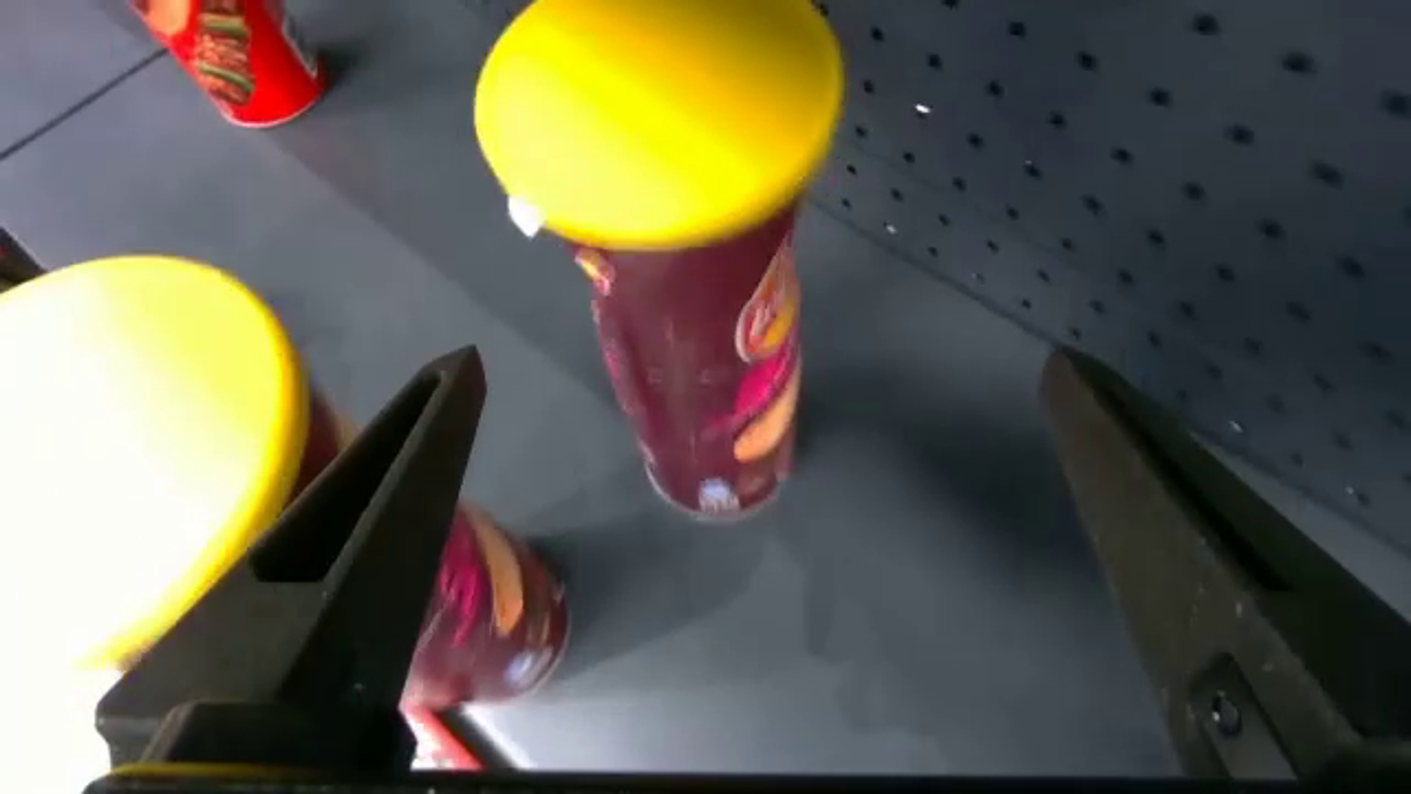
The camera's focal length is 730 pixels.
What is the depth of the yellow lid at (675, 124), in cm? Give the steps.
Actual size ≈ 6.9 cm
Opposite edges: (477, 124), (834, 124)
Apparent size = 834 - 477 = 357 px
Distance = focal length · actual size / apparent size = 730 · 6.9 / 357 = 14.1 cm
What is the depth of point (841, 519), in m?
0.315
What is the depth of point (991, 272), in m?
0.340
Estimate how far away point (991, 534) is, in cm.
30.8
